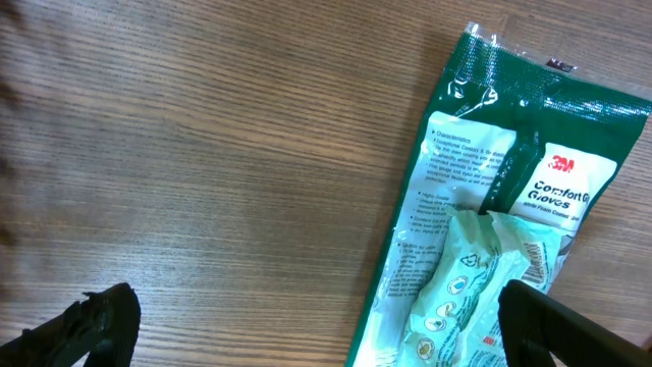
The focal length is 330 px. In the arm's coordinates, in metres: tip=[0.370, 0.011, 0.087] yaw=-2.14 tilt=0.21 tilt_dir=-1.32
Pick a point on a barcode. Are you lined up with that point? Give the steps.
Barcode: pixel (535, 274)
Where the gripper would land: (300, 191)
Offset right in the picture ≈ 0.128 m
Offset up in the picture ≈ -0.041 m
Picture right, in the arm's axes = (cos(yaw), sin(yaw)) = (cos(-2.14), sin(-2.14)) = (-0.539, -0.842)
Picture up, in the arm's axes = (-sin(yaw), cos(yaw)) = (0.842, -0.539)
Move = offset right * picture right + offset up * picture up = 0.128 * (-0.539, -0.842) + (-0.041) * (0.842, -0.539) = (-0.104, -0.086) m
Goal = tip + move = (0.370, 0.011) + (-0.104, -0.086) = (0.266, -0.075) m
Length of the move = sqrt((-0.104)^2 + (-0.086)^2) = 0.135 m
Lined up (within 0.02 m)? 0.135 >= 0.02, so no
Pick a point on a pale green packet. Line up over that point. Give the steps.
Pale green packet: pixel (494, 241)
Where the gripper would land: (300, 191)
Offset right in the picture ≈ 0.103 m
Offset up in the picture ≈ -0.021 m
Picture right, in the arm's axes = (cos(yaw), sin(yaw)) = (cos(-2.14), sin(-2.14)) = (-0.539, -0.842)
Picture up, in the arm's axes = (-sin(yaw), cos(yaw)) = (0.842, -0.539)
Move = offset right * picture right + offset up * picture up = 0.103 * (-0.539, -0.842) + (-0.021) * (0.842, -0.539) = (-0.073, -0.075) m
Goal = tip + move = (0.370, 0.011) + (-0.073, -0.075) = (0.297, -0.064) m
Length of the move = sqrt((-0.073)^2 + (-0.075)^2) = 0.105 m
Lined up to begin with (within 0.02 m)? 0.105 >= 0.02, so no
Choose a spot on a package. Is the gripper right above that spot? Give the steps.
Package: pixel (528, 134)
Where the gripper would land: (300, 191)
Offset right in the picture ≈ 0.128 m
Offset up in the picture ≈ 0.034 m
Picture right, in the arm's axes = (cos(yaw), sin(yaw)) = (cos(-2.14), sin(-2.14)) = (-0.539, -0.842)
Picture up, in the arm's axes = (-sin(yaw), cos(yaw)) = (0.842, -0.539)
Move = offset right * picture right + offset up * picture up = 0.128 * (-0.539, -0.842) + 0.034 * (0.842, -0.539) = (-0.040, -0.126) m
Goal = tip + move = (0.370, 0.011) + (-0.040, -0.126) = (0.330, -0.115) m
Length of the move = sqrt((-0.040)^2 + (-0.126)^2) = 0.132 m
Lined up (within 0.02 m)? 0.132 >= 0.02, so no
